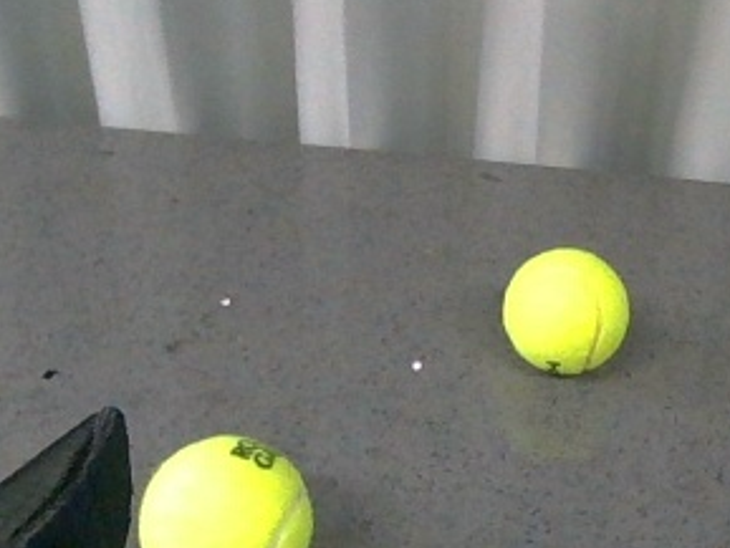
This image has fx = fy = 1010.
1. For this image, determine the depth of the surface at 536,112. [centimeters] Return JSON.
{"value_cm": 72.3}
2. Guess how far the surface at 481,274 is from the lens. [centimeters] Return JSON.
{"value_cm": 62.7}
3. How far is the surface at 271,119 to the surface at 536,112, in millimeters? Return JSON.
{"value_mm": 208}
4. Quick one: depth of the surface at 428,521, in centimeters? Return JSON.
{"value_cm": 45.7}
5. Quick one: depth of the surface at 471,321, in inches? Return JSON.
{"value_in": 22.9}
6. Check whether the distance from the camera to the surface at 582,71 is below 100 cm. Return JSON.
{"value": true}
